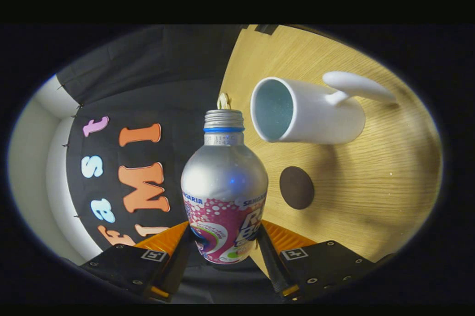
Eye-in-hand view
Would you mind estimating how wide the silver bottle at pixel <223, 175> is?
My estimate is 5.8 centimetres.
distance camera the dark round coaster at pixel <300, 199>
17.6 centimetres from the camera.
